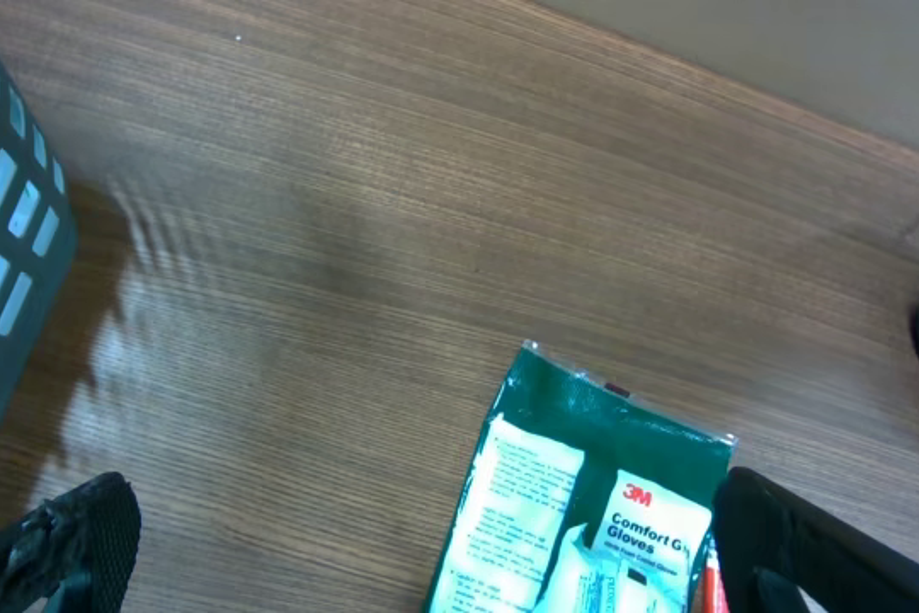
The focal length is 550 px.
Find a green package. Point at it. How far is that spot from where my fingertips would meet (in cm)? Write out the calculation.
Where the fingertips would meet: pixel (421, 503), depth ~ 9.5 cm
Green package: pixel (593, 475), depth ~ 29.0 cm
Ahead = object depth - fingertip depth = 29.0 - 9.5 = 19.5 cm
Right of the fingertips ~ 8.8 cm
Down from the fingertips ~ 5.5 cm
Distance = sqrt(ahead**2 + right**2 + down**2) = sqrt(19.5**2 + 8.8**2 + 5.5**2) = 22.1 cm
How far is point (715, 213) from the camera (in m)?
0.369
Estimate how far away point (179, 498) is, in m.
0.268
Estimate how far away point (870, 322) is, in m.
0.366
